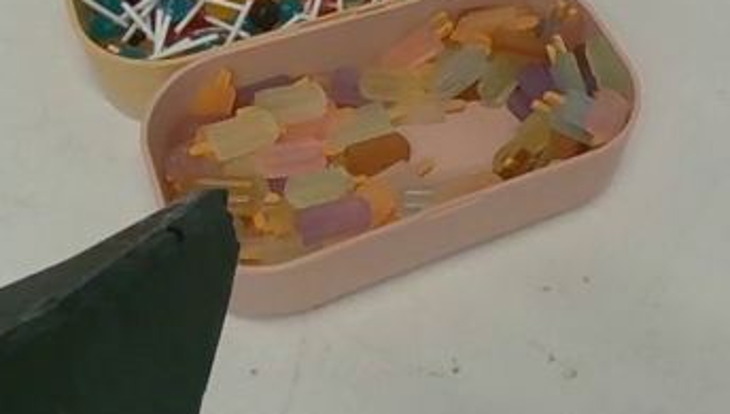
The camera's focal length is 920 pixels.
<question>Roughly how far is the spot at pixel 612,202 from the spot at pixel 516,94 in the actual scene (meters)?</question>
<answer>Roughly 0.062 m in a straight line.</answer>
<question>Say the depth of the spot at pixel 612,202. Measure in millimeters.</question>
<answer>Depth: 377 mm.</answer>
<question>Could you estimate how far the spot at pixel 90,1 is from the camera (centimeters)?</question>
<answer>It's roughly 39.8 cm from the lens.</answer>
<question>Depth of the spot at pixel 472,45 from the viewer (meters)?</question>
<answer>The camera is 0.388 m from the spot at pixel 472,45.</answer>
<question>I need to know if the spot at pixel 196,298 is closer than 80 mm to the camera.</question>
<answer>no</answer>
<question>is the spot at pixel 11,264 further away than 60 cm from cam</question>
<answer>no</answer>
